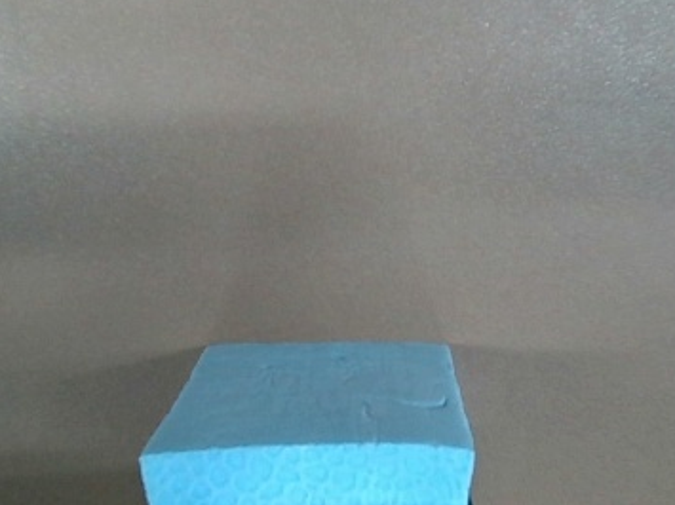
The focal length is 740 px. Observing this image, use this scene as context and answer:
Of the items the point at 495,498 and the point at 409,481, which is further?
the point at 495,498

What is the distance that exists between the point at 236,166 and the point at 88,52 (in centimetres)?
4.3

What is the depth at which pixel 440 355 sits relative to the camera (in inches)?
6.73

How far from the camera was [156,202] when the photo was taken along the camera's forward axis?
17.9 cm

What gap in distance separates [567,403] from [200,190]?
0.106m

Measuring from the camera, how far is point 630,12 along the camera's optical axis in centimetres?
16.7

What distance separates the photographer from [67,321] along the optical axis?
18.5 centimetres

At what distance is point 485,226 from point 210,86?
0.073 meters

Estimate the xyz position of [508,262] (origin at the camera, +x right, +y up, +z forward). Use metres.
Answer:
(0.042, -0.003, 0.179)

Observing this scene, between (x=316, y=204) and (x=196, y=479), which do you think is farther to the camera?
(x=316, y=204)

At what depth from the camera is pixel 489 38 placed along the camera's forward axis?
0.169m

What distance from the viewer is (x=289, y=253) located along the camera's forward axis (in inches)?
7.09

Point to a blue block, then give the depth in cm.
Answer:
[310, 504], 12.7 cm

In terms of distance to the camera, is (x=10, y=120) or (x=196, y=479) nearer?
(x=196, y=479)

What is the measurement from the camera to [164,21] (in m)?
0.171

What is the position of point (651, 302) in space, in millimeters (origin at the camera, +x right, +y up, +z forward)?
(78, -13, 180)

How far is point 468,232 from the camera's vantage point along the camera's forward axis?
0.178 metres
